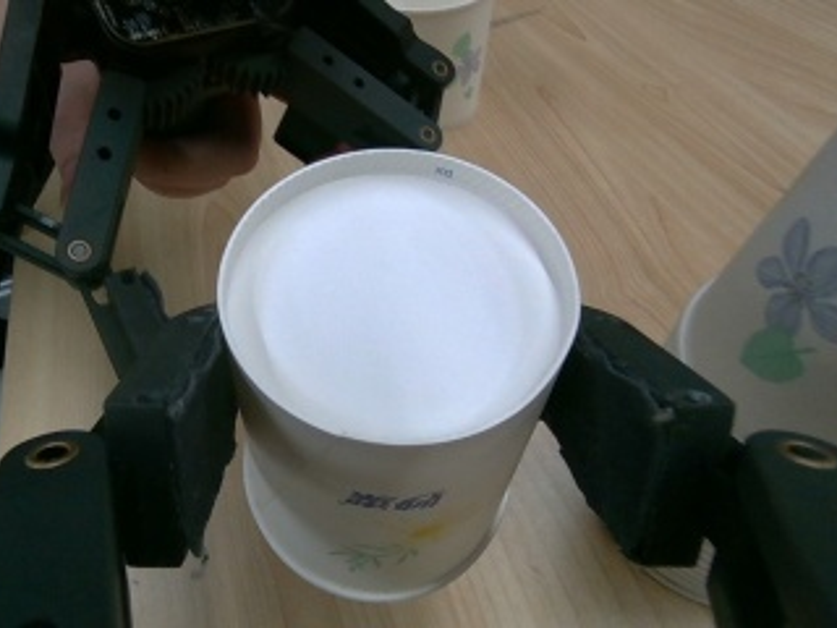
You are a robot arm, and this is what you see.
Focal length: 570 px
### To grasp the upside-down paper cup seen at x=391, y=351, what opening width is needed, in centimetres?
5.0 cm.

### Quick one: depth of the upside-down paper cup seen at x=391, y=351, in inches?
3.3 in.

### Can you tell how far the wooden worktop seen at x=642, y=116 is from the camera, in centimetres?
33.6 cm.

